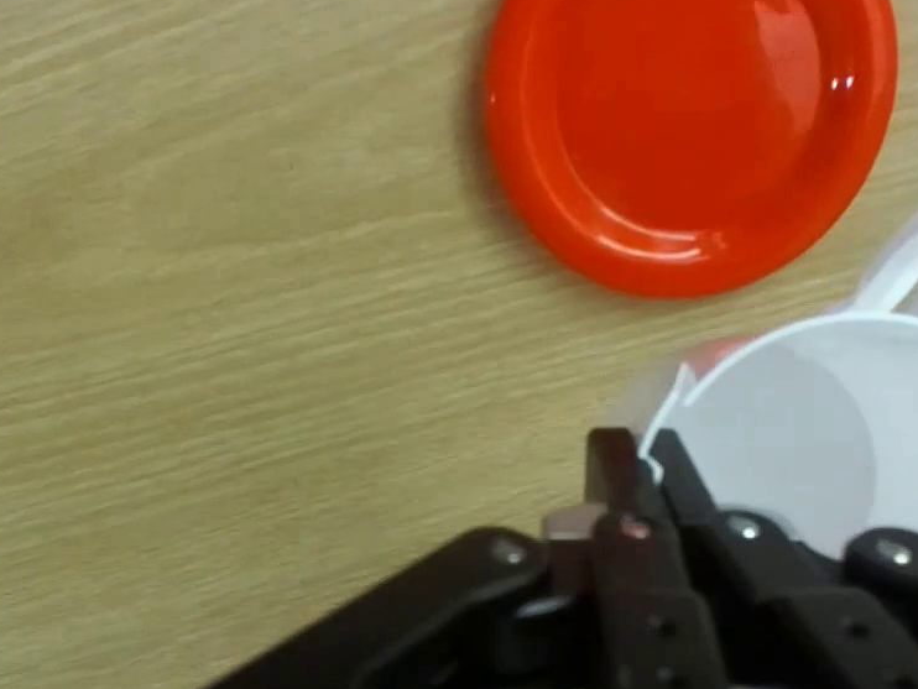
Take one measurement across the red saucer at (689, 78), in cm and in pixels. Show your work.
Real size ≈ 13.2 cm
Opposite edges: (486, 114), (888, 114)
Apparent size = 888 - 486 = 402 px
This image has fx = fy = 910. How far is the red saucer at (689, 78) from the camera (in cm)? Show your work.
Distance from the camera = focal length · real size / apparent size = 910 · 13.2 / 402 = 29.9 cm
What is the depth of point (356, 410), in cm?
32.3
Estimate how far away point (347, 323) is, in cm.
31.3
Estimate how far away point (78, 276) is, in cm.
29.9
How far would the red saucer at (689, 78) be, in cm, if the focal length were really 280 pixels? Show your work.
Distance from the camera = focal length · real size / apparent size = 280 · 13.2 / 402 = 9.2 cm
